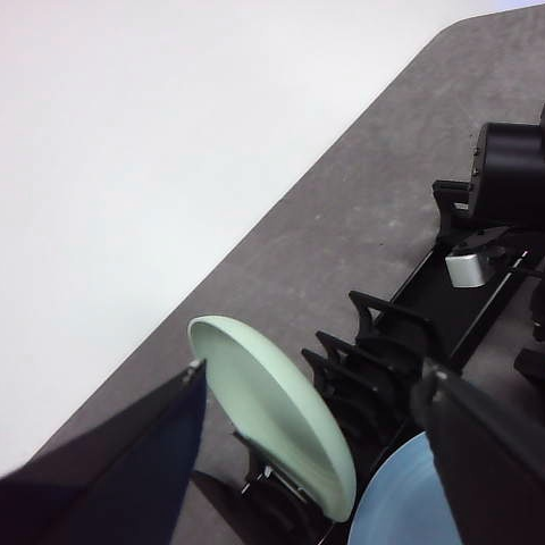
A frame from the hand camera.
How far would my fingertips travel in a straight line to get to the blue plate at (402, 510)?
Approximately 0.351 metres
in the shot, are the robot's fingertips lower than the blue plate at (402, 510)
No
